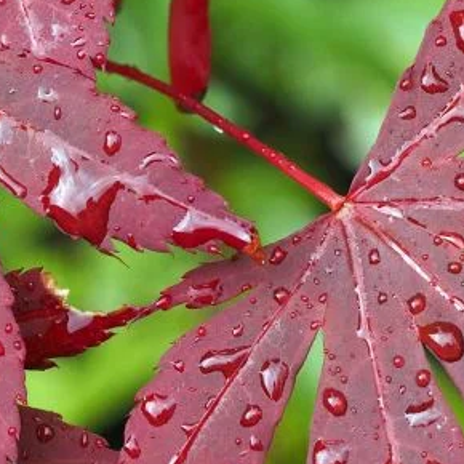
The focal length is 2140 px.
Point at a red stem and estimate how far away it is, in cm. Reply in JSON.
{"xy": [232, 133], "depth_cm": 13.2}
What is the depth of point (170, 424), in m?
0.119
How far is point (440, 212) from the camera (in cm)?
12.9
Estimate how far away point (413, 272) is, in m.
0.128
